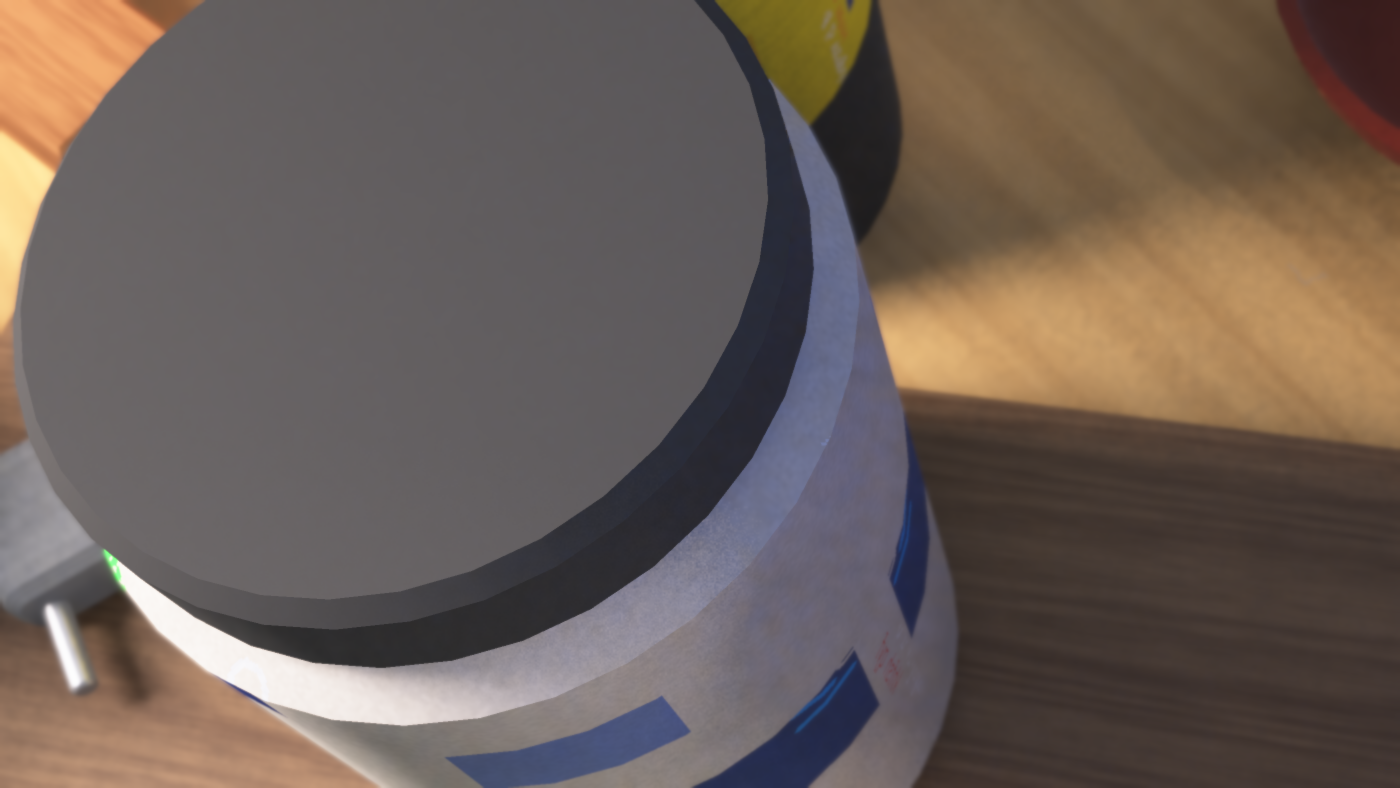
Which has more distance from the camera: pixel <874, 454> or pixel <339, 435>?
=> pixel <874, 454>
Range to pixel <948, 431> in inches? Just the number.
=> 11.6
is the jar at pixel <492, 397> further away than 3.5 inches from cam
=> Yes
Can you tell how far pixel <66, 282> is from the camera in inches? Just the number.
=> 7.1
